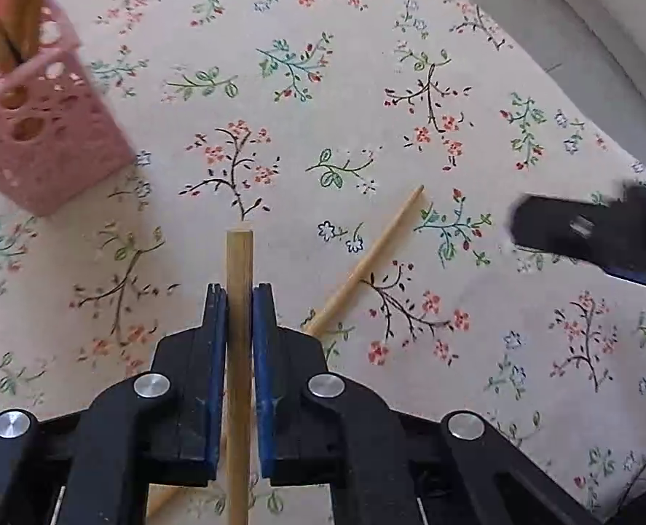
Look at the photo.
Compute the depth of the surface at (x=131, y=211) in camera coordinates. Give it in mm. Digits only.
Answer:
211
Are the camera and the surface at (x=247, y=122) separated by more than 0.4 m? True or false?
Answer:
False.
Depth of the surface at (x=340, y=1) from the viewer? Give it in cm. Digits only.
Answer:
25.6
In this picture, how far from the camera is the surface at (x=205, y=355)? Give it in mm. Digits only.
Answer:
95
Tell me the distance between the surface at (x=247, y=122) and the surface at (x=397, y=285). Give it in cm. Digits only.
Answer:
11.5
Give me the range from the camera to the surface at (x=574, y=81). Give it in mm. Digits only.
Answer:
587
